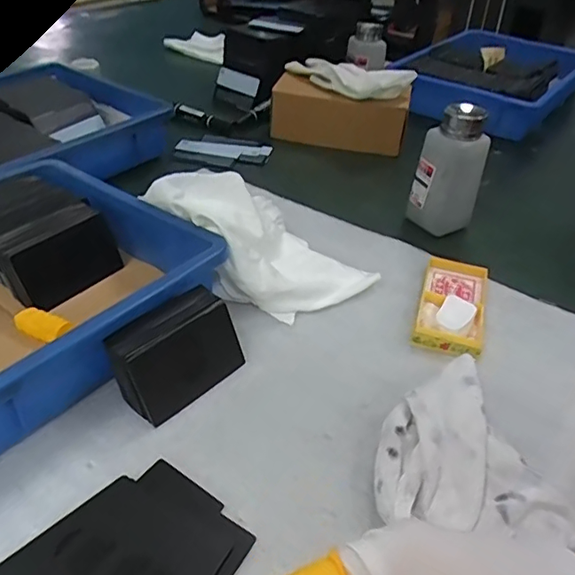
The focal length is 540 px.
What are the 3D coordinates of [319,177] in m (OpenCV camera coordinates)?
(0.040, -0.135, 0.659)

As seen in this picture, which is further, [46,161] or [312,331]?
[46,161]

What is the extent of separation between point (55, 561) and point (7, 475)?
67 mm

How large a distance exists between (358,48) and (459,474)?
630 millimetres

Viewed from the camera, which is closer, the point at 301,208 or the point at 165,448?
the point at 165,448

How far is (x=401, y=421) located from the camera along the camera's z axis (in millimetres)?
345

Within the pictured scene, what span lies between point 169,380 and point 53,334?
0.323 ft

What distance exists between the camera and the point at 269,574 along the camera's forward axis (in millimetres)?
292

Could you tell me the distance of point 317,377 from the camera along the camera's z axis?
406 mm

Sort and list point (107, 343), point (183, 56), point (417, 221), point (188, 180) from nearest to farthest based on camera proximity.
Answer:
point (107, 343) < point (188, 180) < point (417, 221) < point (183, 56)

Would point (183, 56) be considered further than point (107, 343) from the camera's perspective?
Yes

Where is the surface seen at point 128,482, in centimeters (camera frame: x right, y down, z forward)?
(-9.7, 11.9, 33.0)

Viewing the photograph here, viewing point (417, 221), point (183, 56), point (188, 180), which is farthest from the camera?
point (183, 56)

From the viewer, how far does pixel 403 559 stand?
193 millimetres

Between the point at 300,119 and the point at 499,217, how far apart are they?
28.3cm

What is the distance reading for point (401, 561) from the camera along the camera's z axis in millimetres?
192

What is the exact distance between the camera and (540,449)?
0.36 meters

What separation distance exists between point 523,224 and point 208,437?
0.50 metres

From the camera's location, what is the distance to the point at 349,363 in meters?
0.42

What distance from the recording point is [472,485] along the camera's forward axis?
326 mm

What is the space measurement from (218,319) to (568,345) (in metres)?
0.28

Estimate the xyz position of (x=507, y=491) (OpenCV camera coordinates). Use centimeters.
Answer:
(13.4, 12.4, 33.0)

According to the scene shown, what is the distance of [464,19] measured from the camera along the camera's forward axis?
2464mm
